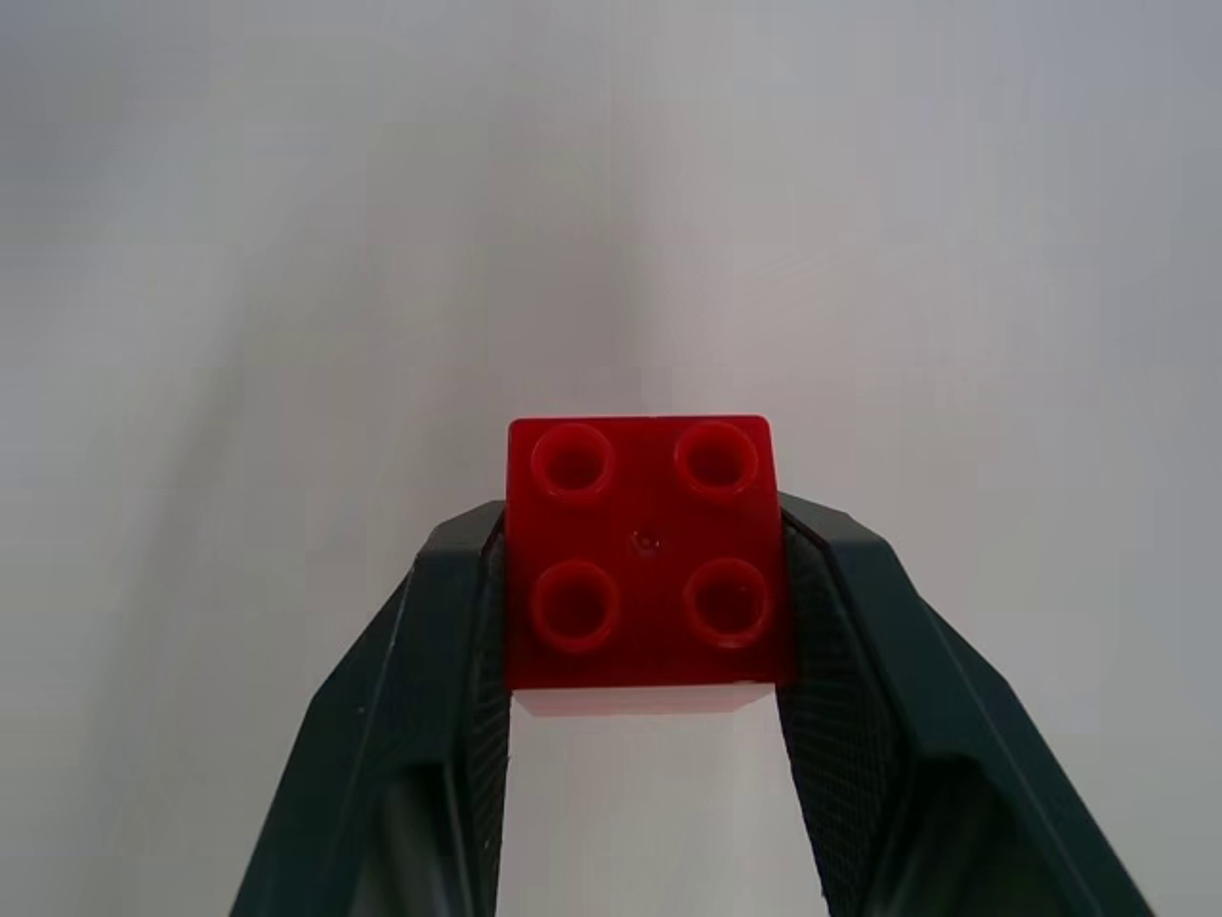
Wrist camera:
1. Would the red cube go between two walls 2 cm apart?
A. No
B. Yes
A
